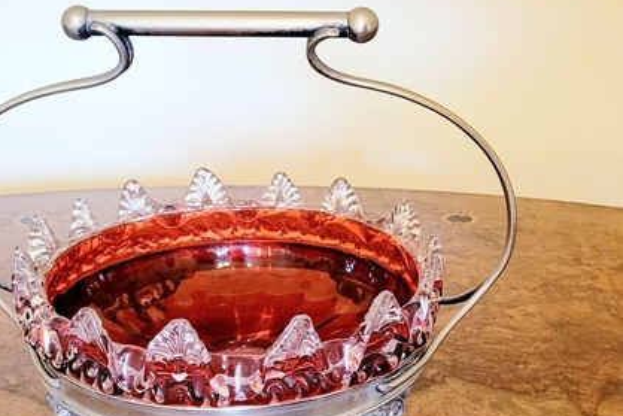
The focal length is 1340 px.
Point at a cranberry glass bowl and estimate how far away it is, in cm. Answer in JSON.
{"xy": [230, 297], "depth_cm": 74.9}
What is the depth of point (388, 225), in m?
0.748
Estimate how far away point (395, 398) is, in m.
0.640
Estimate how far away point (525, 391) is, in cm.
74.3
